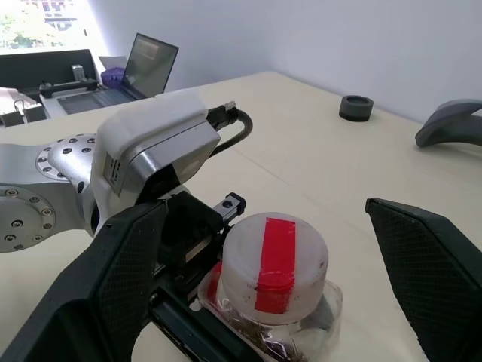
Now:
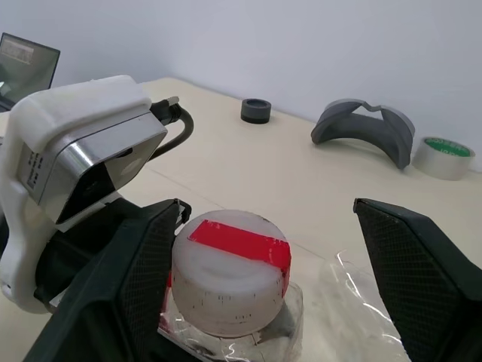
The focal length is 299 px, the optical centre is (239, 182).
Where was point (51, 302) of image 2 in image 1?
hidden
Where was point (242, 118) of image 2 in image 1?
[340, 115]
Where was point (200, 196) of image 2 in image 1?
[282, 191]
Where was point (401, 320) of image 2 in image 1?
on the gripper
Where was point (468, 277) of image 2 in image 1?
on the gripper
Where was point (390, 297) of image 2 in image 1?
on the gripper
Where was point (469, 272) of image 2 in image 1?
on the gripper
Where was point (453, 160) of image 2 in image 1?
out of view
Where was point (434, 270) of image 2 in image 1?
on the gripper
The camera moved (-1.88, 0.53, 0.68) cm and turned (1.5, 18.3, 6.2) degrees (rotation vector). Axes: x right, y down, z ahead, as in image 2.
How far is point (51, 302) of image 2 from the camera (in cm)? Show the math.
Match in image 1: hidden, so can't triangulate
Depth ≈ 12.0 cm
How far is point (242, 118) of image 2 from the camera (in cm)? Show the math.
Match in image 1: (340, 115)
Lens distortion: small
Corrected for the turn = (340, 115) rotated by (-1.5, -18.3, -6.2) degrees = (234, 121)
Parallax in x = 234 - 242 = -8 px, too small to triangulate
Depth ≈ 66.3 cm
